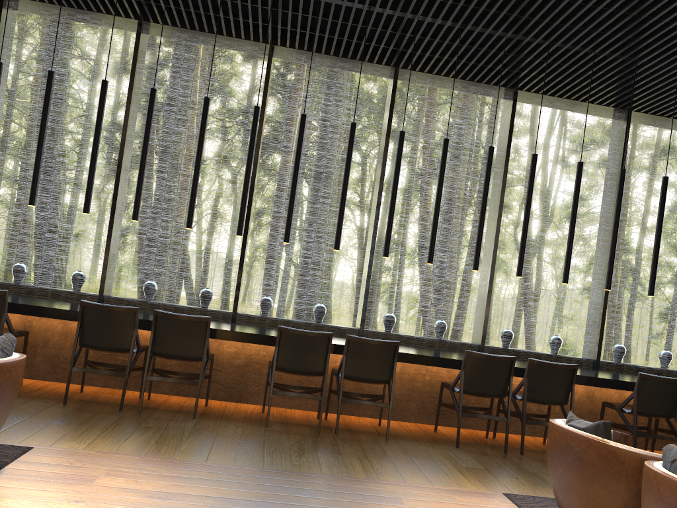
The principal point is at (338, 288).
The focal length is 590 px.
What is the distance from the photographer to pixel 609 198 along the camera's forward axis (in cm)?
736

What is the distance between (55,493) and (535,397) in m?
3.88

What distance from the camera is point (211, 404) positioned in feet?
17.5

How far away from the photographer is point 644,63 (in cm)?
608

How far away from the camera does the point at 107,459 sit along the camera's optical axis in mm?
3412

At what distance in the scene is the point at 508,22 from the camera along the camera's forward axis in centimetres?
557

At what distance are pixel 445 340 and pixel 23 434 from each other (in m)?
4.75

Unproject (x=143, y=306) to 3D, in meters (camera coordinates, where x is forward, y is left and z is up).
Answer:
(6.71, 2.23, -0.20)

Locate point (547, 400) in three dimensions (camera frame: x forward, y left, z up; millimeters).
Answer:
(5166, -1847, -986)

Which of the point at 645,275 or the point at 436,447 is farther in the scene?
the point at 645,275

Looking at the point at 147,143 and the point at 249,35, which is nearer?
the point at 147,143

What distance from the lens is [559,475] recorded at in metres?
3.09

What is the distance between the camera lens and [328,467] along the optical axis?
12.7 feet

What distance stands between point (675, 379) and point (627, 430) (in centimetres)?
65

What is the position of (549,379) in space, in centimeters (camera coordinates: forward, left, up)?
(512, -184, -79)

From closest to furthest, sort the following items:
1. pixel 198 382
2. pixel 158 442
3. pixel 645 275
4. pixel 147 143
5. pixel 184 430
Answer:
pixel 158 442 → pixel 184 430 → pixel 198 382 → pixel 147 143 → pixel 645 275

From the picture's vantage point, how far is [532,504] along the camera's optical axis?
3647mm

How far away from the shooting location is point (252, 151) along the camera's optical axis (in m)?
5.62

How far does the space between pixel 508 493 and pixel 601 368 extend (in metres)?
4.18

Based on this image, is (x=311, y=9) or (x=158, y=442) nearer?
(x=158, y=442)

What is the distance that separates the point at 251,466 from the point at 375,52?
5.19 m

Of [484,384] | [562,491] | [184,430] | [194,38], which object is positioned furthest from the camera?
[194,38]

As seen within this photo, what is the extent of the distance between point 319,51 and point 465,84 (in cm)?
183
